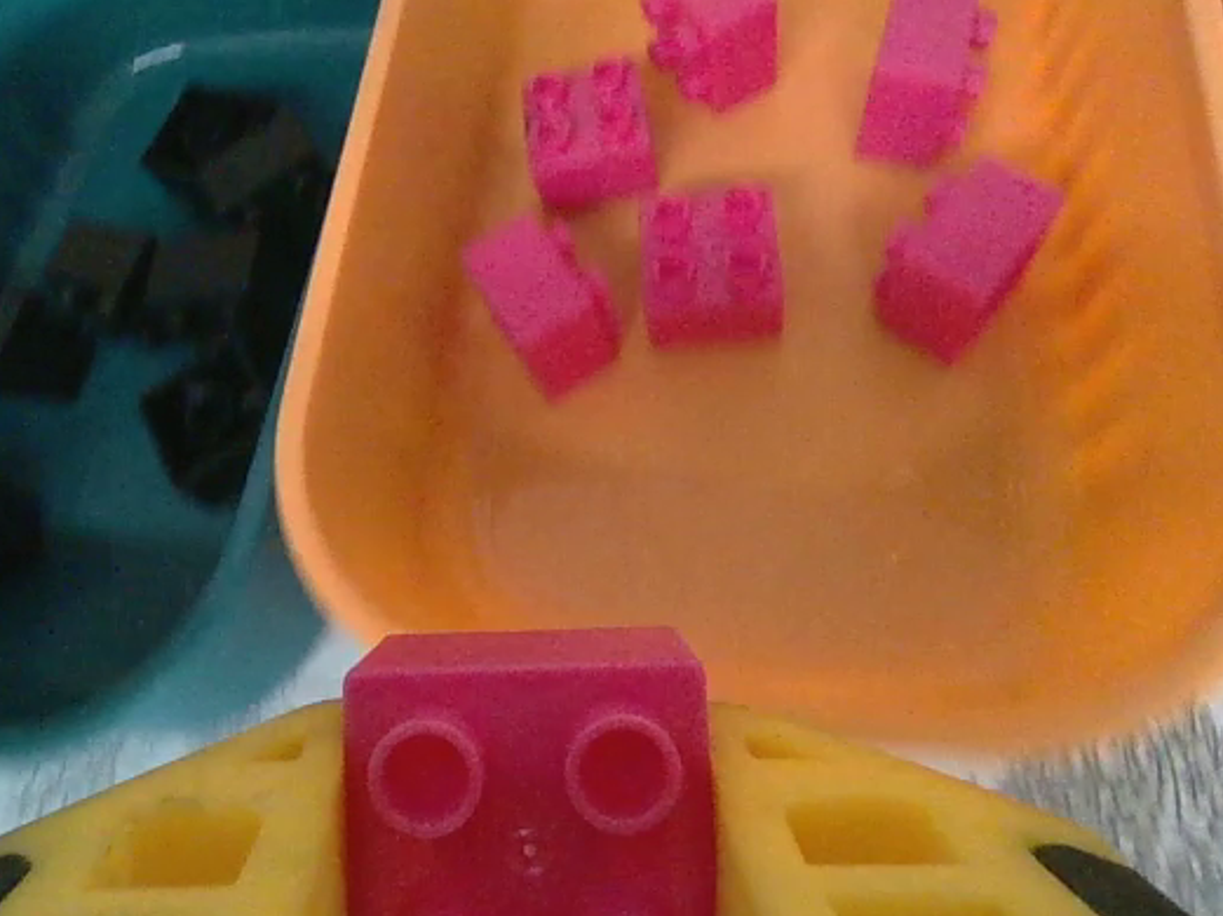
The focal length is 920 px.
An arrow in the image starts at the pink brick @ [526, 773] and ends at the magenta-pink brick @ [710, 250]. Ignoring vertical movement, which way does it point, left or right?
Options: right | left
right
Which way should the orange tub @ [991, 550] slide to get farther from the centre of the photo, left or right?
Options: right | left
right
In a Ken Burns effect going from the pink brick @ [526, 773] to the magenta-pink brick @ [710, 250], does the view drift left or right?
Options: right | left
right
